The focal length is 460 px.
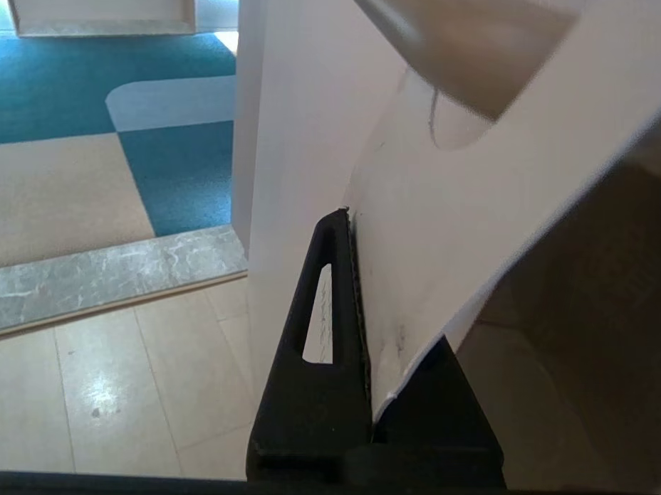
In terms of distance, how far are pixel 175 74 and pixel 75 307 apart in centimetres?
146.7

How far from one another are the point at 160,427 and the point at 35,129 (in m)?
1.348

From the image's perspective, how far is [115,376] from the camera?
1.061m

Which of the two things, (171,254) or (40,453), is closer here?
(40,453)

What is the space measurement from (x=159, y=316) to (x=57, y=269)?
335 millimetres

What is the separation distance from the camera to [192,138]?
1.843 meters

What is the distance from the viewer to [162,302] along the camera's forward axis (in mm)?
1235

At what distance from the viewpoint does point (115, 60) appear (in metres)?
2.243

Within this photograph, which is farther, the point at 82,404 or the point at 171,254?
the point at 171,254

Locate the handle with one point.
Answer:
(477, 43)

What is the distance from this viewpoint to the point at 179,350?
1140 millimetres

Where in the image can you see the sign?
(491, 228)

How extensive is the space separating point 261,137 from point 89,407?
712 mm

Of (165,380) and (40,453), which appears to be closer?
(40,453)

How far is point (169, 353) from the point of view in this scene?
112.9cm

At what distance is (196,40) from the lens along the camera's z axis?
2583 mm

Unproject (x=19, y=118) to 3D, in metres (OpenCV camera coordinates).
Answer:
(-1.228, -0.509, 1.748)

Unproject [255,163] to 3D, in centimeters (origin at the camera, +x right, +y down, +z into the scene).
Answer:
(-18.4, -20.3, 110.3)

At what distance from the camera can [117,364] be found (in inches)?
42.63
